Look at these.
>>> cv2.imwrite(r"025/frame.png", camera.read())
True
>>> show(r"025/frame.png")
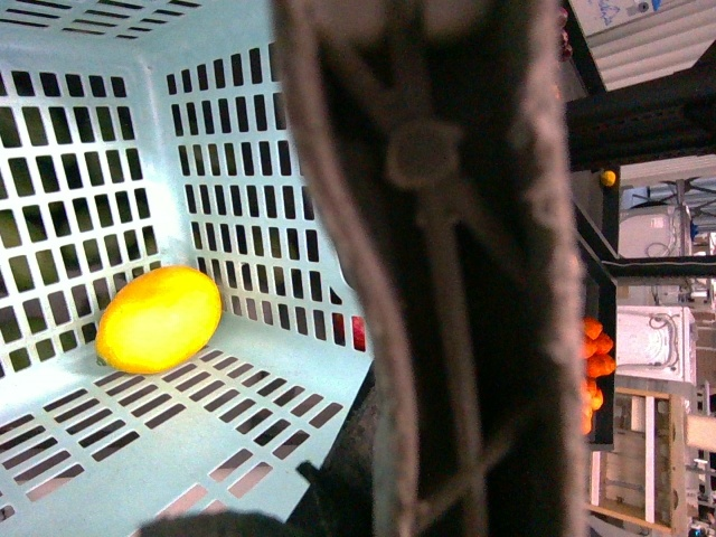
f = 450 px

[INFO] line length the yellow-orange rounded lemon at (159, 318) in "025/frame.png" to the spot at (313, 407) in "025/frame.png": 12.1 cm
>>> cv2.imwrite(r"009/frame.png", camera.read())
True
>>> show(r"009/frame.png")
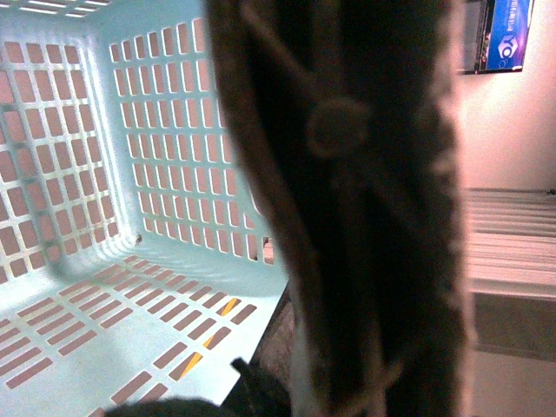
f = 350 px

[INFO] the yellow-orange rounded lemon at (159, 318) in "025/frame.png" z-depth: 29.6 cm
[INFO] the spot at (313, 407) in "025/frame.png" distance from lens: 26.7 cm
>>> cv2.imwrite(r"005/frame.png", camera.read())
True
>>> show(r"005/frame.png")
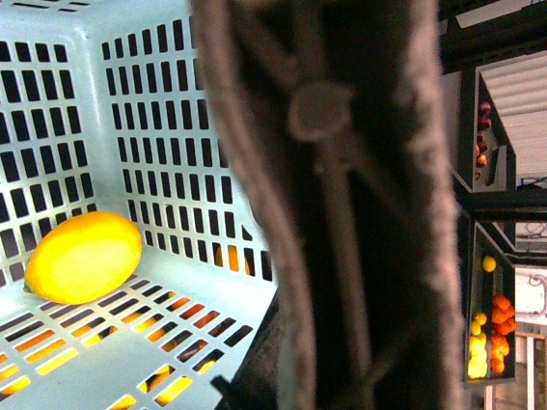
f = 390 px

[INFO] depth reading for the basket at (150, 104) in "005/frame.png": 28.7 cm
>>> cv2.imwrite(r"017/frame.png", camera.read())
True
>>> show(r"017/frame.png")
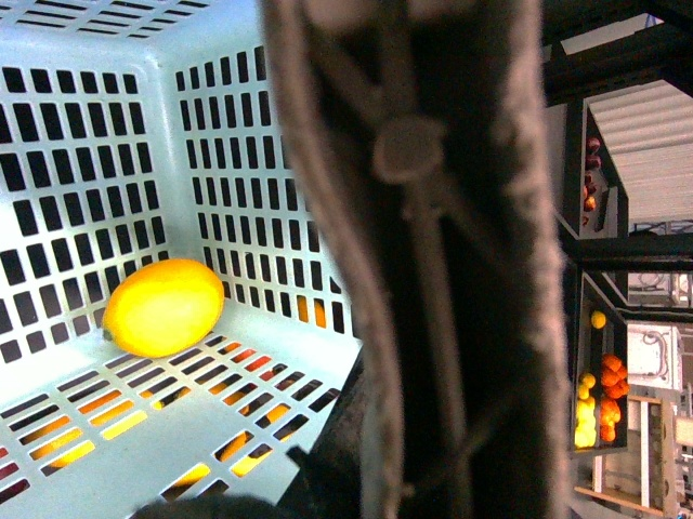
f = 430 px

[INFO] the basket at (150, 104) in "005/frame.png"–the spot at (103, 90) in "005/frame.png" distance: 5.0 cm
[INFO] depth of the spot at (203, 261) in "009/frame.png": 32.1 cm
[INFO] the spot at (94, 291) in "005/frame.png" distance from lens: 28.9 cm
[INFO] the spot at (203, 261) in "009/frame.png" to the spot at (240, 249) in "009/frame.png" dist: 4.0 cm
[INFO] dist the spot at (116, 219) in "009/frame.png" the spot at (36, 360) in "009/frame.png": 14.2 cm
